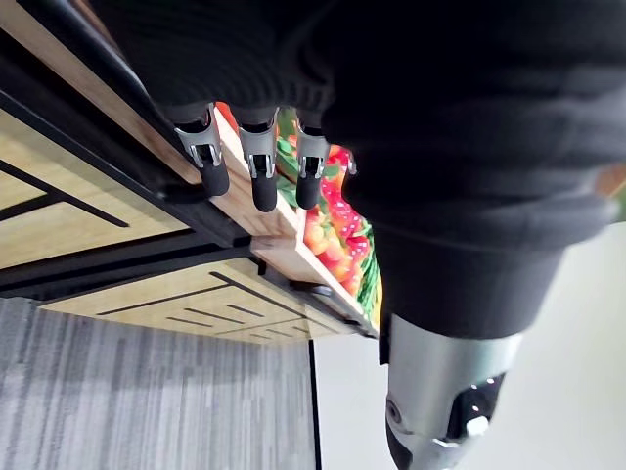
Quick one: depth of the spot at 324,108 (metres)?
0.072
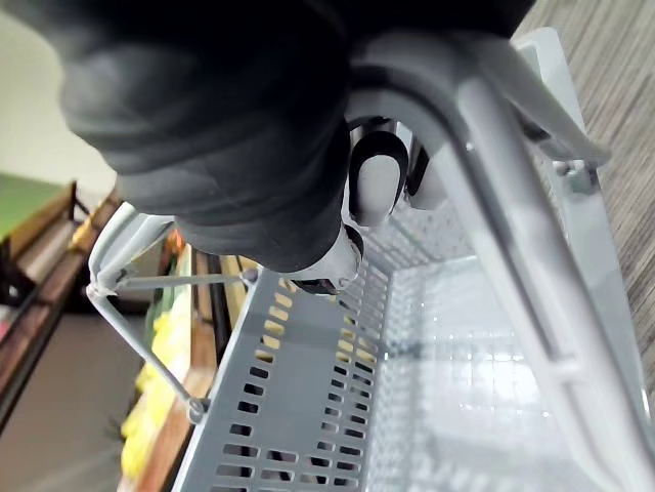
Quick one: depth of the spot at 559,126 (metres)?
0.082
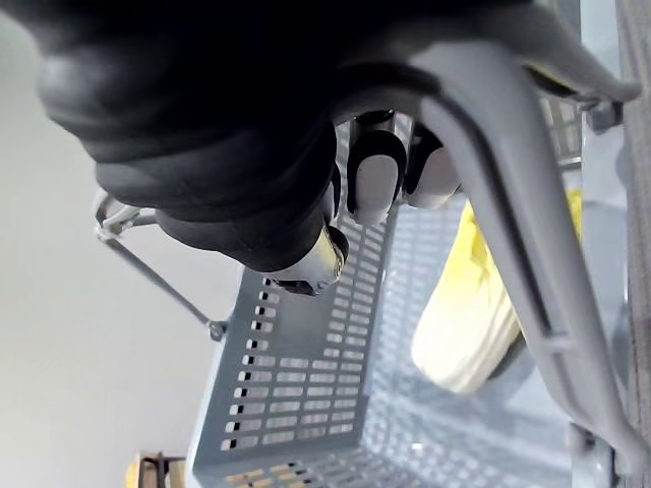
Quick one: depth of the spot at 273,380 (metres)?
0.274
